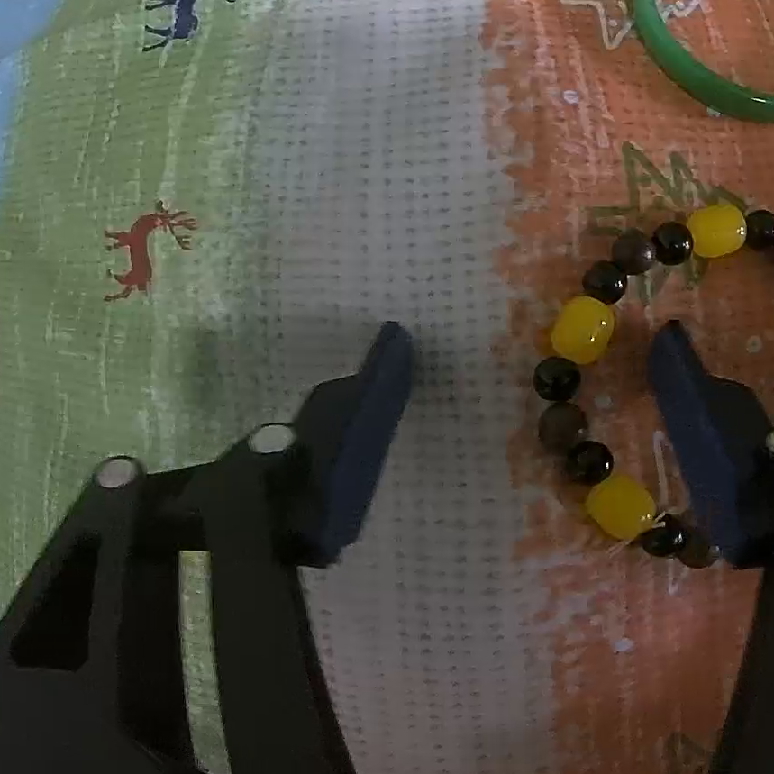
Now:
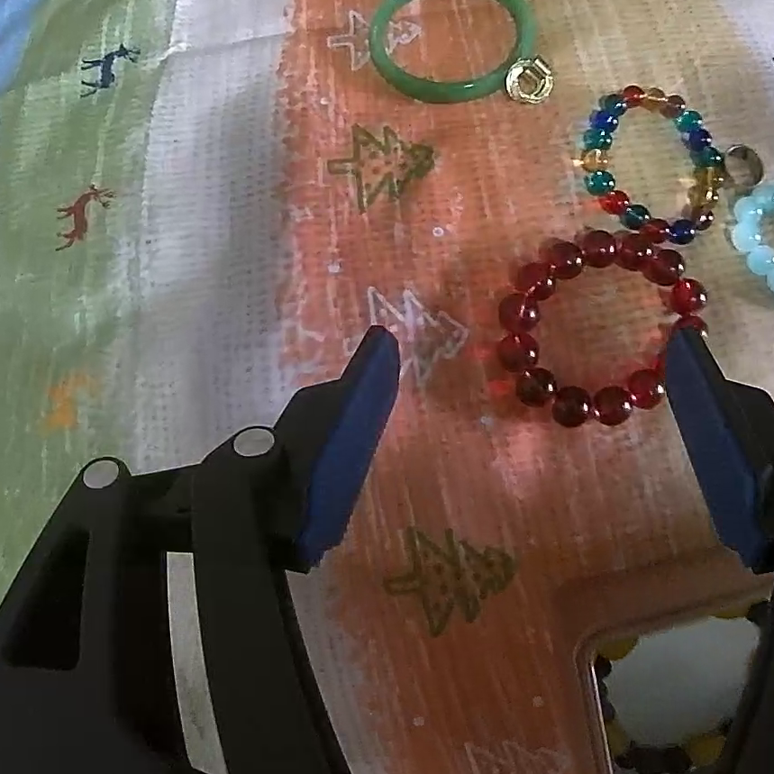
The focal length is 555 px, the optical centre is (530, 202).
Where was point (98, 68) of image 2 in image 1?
[172, 7]
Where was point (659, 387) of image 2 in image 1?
out of view
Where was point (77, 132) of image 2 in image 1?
[138, 108]
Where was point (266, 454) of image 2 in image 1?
on the gripper
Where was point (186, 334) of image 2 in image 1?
hidden
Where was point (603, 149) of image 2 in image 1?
out of view
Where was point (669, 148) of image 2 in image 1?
out of view
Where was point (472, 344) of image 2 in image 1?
out of view
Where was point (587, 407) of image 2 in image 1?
out of view
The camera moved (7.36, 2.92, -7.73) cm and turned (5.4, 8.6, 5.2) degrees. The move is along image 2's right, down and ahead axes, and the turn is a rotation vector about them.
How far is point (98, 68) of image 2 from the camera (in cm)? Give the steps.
Same point in image 1: (172, 7)
Lens distortion: too large to triangulate
Depth ~ 21.5 cm
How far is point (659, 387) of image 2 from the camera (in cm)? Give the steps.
Same point in image 1: out of view, so can't triangulate
Depth ~ 17.5 cm
